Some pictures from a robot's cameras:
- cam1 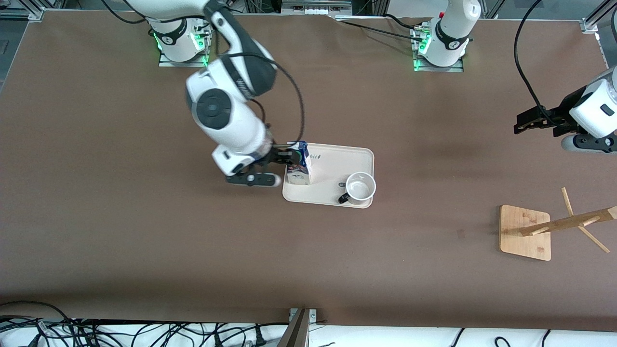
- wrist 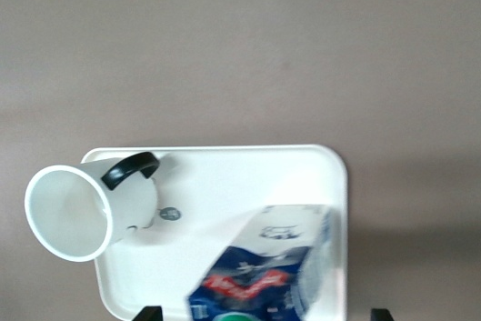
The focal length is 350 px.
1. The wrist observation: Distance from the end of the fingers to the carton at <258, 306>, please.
3.5 cm.
